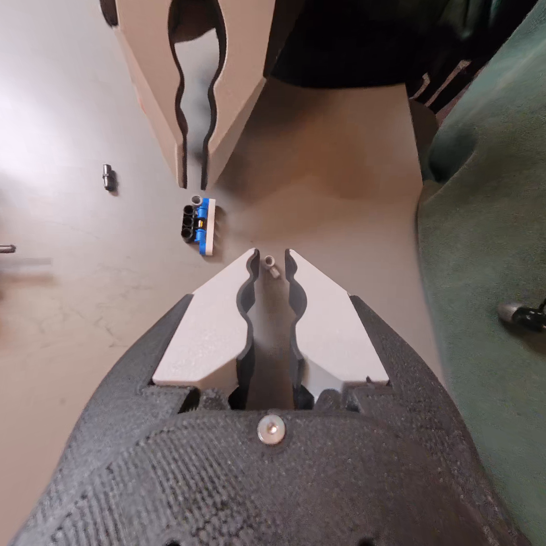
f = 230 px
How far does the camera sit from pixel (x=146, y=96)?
10.4 centimeters

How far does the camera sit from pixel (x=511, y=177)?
14.0 centimeters

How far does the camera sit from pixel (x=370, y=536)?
3.7 centimeters

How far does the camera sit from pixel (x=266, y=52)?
10.7 centimeters

